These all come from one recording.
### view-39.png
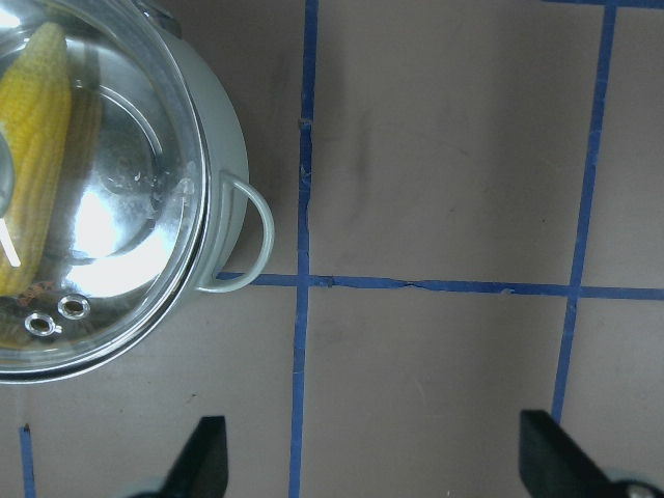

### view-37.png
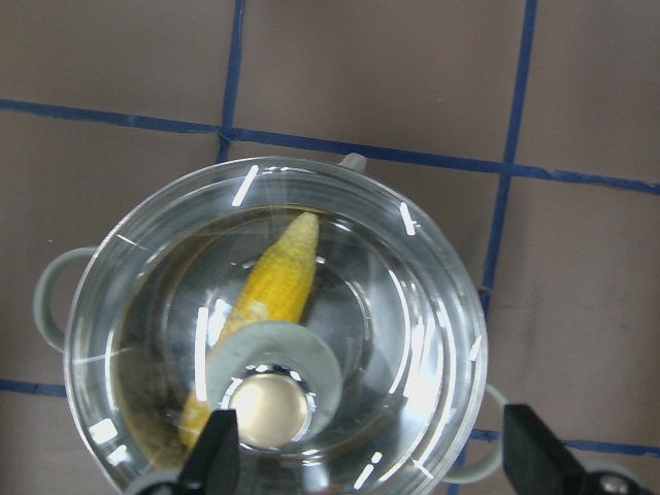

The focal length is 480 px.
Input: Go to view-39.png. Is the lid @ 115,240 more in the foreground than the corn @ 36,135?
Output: No
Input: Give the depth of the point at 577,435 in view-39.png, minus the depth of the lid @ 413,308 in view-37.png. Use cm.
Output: 11.0 cm
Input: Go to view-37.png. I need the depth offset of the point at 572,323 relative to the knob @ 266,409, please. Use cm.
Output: Approximately 20.6 cm
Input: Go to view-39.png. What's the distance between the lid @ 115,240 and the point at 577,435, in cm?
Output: Approximately 43.4 cm
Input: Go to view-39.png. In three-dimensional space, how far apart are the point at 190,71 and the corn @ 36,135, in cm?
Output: Approximately 11.2 cm
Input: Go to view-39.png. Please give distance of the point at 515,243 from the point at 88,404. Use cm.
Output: Approximately 39.7 cm
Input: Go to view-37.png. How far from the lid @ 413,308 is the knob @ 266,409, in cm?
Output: Approximately 14.9 cm
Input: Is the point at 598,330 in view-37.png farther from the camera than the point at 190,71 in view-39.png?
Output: Yes
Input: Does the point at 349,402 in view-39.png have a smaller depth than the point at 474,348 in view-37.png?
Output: No
